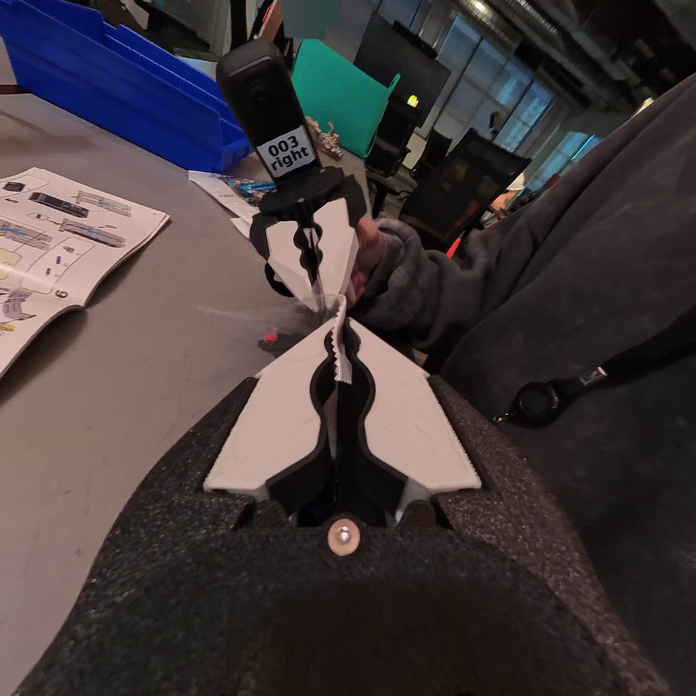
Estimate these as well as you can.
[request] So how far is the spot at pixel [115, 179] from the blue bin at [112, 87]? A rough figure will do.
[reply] 155mm
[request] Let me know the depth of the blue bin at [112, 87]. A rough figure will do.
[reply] 405mm
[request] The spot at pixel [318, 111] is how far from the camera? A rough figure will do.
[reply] 1219mm
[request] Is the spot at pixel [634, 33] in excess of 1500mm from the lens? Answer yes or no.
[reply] Yes
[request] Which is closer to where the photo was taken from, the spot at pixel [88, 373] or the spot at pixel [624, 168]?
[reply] The spot at pixel [88, 373]
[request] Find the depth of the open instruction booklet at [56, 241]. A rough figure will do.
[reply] 249mm
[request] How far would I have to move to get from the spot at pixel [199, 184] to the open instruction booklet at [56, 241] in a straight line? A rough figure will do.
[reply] 260mm
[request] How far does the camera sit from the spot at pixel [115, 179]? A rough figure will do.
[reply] 370mm
